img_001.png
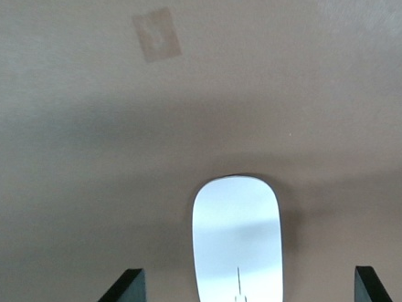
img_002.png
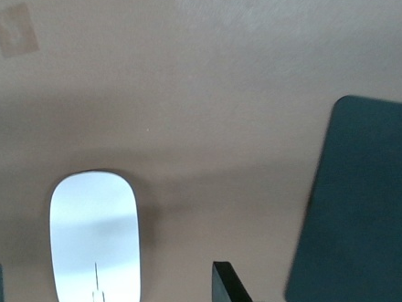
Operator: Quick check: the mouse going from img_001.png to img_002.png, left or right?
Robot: left
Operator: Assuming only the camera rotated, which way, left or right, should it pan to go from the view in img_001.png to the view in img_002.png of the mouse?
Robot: right
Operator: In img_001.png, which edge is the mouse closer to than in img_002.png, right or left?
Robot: right
